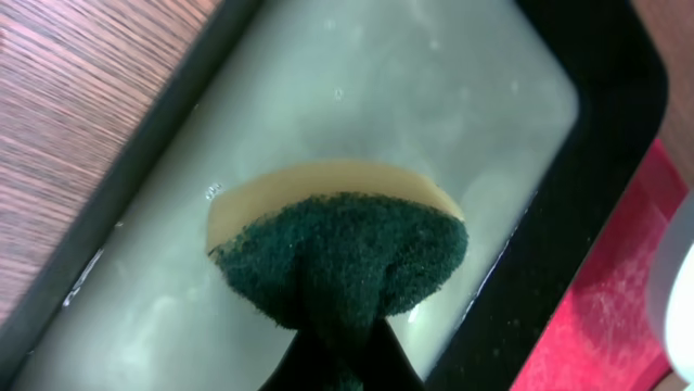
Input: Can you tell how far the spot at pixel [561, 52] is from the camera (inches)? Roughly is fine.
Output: Around 7 in.
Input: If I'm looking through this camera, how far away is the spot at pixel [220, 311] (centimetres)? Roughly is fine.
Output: It's roughly 14 cm from the lens.
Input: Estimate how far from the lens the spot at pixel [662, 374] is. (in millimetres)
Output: I'd estimate 318 mm.
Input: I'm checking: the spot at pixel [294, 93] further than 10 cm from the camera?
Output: Yes.
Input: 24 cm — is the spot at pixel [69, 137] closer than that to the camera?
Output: Yes.
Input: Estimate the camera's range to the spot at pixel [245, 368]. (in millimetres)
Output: Depth: 152 mm.
